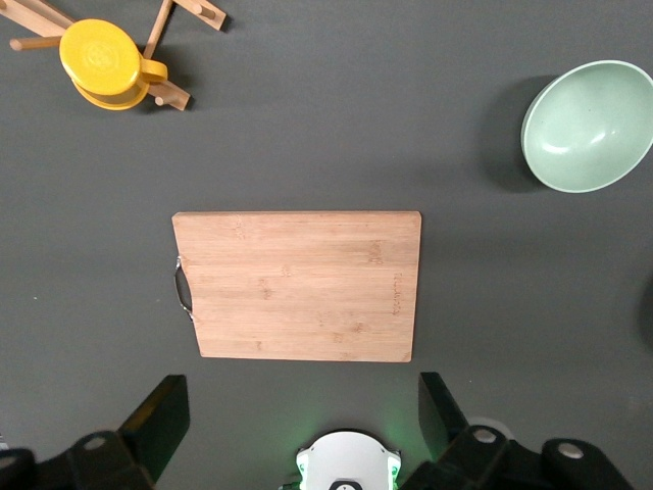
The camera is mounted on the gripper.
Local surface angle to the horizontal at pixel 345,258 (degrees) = 0°
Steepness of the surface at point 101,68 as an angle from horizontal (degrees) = 26°
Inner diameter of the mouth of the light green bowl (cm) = 12.8 cm
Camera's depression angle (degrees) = 66°
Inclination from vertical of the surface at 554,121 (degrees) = 86°
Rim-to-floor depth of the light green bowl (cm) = 3.8 cm
